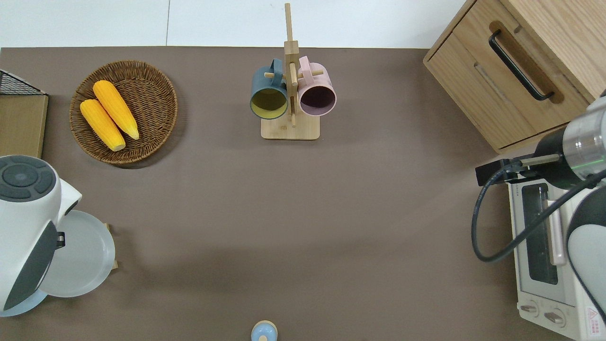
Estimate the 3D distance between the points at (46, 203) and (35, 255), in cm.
6.1
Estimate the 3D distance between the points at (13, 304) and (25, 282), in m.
0.031
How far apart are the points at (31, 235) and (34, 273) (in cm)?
4.5
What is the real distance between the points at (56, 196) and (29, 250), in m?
0.069
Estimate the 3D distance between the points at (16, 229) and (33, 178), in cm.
6.0
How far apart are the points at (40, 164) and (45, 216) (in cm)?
6.4
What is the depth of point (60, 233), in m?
0.605
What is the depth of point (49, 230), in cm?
41.4
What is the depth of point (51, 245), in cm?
41.0
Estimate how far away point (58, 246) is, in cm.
60.1
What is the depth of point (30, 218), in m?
0.381
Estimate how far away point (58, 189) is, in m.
0.414
